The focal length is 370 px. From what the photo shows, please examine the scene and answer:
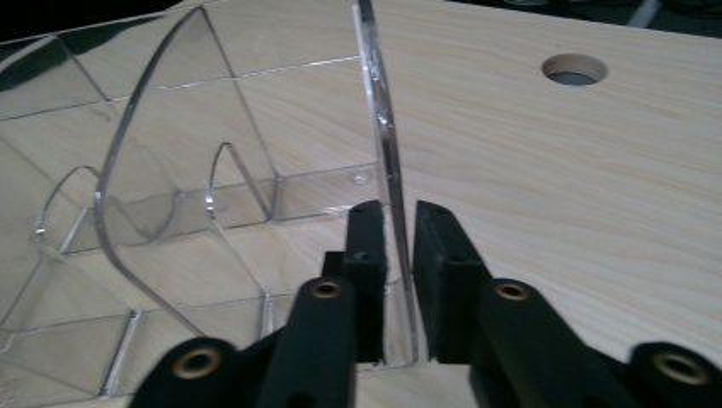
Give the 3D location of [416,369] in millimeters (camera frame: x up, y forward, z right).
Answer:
(-79, 176, 27)

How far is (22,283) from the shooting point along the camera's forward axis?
0.249m

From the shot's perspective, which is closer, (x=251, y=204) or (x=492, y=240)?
(x=492, y=240)

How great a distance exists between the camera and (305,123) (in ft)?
1.035

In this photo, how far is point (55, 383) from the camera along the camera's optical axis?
20.1cm

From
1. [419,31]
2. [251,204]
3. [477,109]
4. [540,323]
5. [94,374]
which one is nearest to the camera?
[540,323]

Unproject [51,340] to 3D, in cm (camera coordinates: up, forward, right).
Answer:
(-8.1, 21.8, -18.3)

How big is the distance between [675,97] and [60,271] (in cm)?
45.1

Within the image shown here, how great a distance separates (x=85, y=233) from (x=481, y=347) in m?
0.301

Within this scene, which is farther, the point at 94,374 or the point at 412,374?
the point at 94,374

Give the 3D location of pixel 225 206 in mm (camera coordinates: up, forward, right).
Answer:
(-1, 266, -97)

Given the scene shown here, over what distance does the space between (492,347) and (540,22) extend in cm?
39.0

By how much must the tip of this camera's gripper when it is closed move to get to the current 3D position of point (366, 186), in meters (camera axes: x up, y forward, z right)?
(0.022, 0.146, -0.004)

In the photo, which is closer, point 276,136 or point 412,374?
point 412,374

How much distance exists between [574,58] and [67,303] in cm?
42.6

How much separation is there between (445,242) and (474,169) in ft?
0.605

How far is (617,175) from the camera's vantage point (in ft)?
0.754

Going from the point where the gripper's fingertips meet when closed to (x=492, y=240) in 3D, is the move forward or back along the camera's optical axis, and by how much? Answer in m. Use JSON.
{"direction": "forward", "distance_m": 0.102}

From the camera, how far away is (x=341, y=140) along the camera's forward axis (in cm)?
29.4

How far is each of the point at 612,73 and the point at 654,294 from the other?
0.196 metres

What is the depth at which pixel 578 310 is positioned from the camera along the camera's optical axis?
0.597ft

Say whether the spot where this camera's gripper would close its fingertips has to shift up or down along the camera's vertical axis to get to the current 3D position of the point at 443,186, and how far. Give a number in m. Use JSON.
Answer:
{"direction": "up", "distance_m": 0.021}

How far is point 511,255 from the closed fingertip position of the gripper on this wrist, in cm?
12.3

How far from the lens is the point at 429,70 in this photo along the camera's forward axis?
337mm

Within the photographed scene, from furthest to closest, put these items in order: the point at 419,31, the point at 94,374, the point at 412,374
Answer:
1. the point at 419,31
2. the point at 94,374
3. the point at 412,374

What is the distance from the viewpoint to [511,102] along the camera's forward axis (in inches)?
11.43

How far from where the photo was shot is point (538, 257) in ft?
0.667
